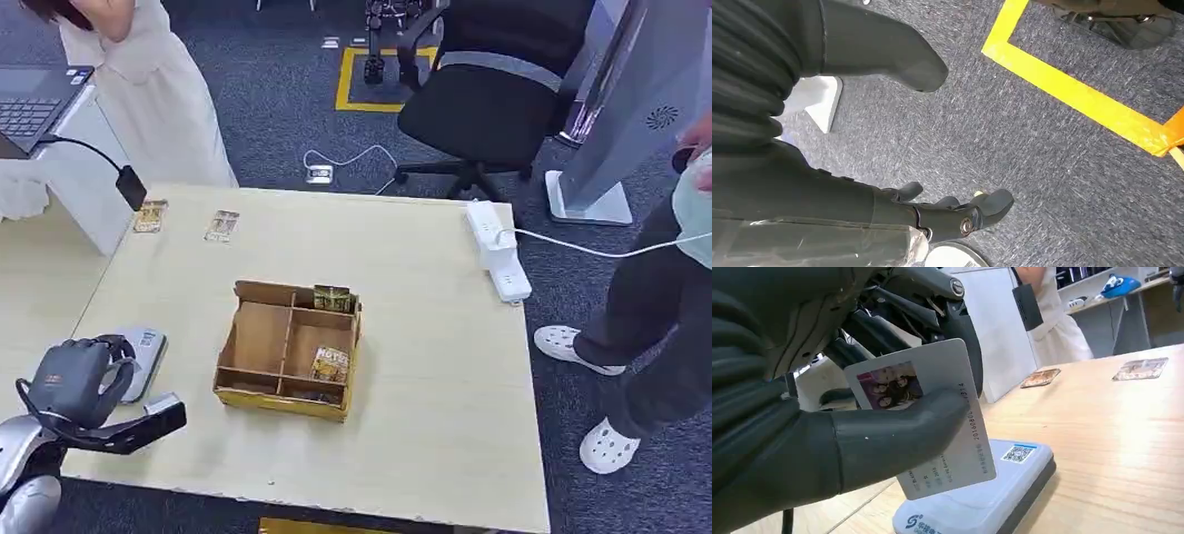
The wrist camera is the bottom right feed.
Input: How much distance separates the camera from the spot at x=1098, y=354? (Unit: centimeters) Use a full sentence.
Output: The camera sees the spot at x=1098, y=354 at a depth of 266.8 centimeters.
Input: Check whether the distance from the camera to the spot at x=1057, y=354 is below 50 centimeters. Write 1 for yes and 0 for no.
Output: 0
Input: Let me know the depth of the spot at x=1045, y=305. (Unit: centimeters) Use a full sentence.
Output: The spot at x=1045, y=305 appears at a camera distance of 88.4 centimeters.
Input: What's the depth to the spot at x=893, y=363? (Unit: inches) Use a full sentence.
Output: From where the picture was taken, the spot at x=893, y=363 is about 4.7 inches away.
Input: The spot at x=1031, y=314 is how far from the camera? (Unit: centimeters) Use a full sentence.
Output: Along the camera's viewing axis, the spot at x=1031, y=314 is 36.9 centimeters out.
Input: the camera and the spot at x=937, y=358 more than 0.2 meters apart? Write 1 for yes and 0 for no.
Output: 0
